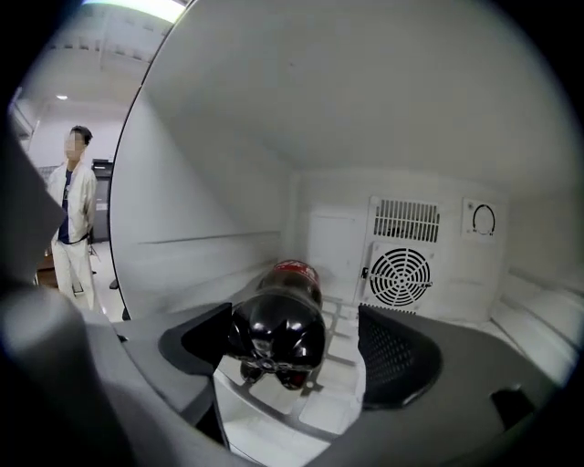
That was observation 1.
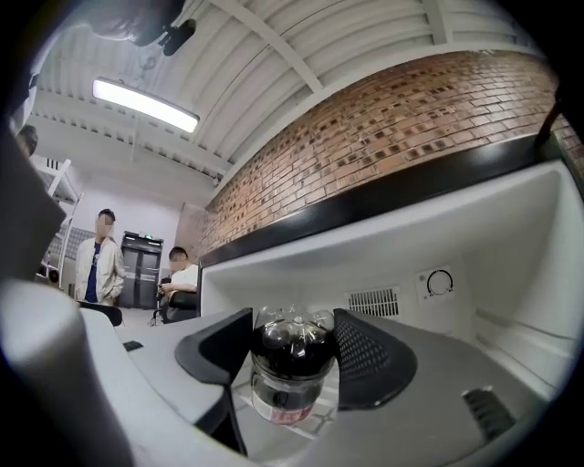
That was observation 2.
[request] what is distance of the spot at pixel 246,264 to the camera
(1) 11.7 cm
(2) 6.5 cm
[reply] (1) 11.7 cm
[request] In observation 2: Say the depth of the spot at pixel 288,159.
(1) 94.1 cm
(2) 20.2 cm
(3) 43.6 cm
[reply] (1) 94.1 cm
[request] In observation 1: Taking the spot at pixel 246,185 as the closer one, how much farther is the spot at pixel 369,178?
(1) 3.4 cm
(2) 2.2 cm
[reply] (1) 3.4 cm
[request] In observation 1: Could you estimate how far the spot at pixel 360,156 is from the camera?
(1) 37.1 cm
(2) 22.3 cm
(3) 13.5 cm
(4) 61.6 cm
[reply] (3) 13.5 cm
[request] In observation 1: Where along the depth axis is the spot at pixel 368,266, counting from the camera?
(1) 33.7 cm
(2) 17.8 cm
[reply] (2) 17.8 cm
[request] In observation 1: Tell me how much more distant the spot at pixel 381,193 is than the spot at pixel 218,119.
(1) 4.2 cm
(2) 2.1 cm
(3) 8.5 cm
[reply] (3) 8.5 cm
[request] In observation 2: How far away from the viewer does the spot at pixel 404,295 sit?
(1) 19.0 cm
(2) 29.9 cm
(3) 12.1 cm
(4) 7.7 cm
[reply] (1) 19.0 cm
